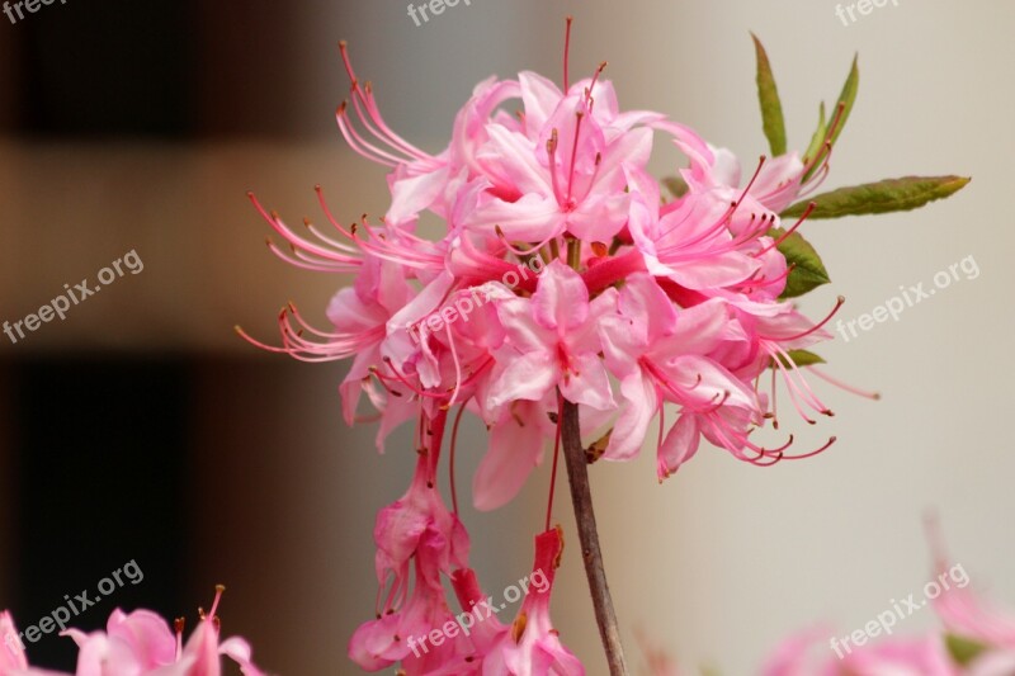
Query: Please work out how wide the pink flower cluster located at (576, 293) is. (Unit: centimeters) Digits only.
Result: 10.8
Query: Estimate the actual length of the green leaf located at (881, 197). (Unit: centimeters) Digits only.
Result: 3.9
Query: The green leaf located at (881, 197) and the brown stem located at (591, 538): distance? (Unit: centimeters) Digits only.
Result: 9.5
